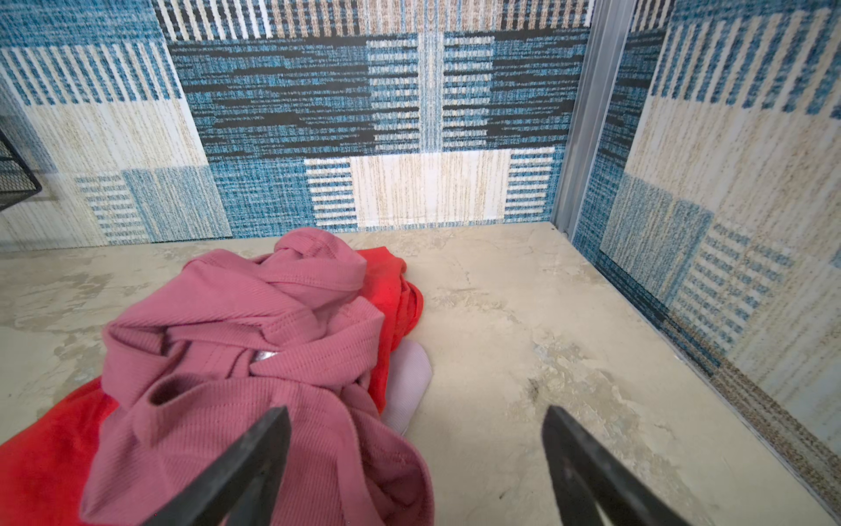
Answer right or left: which side of the dusty mauve cloth at (x=185, y=382) is the gripper on in the image?
Answer: Right
From the camera's view, is my hand to the left of the red cloth at (x=68, y=437)? Answer yes or no.
Answer: No
